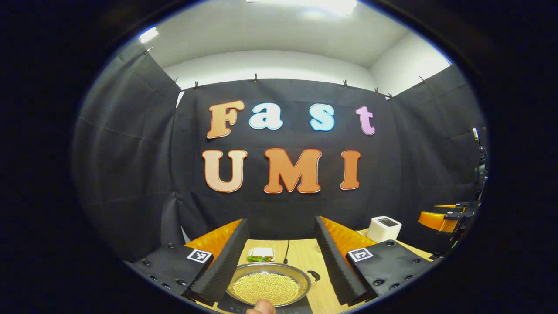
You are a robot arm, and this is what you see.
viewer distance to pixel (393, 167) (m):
0.829
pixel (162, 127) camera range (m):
0.741
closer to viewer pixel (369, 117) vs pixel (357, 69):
pixel (369, 117)
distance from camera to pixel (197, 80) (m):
1.266
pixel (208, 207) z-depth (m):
0.850
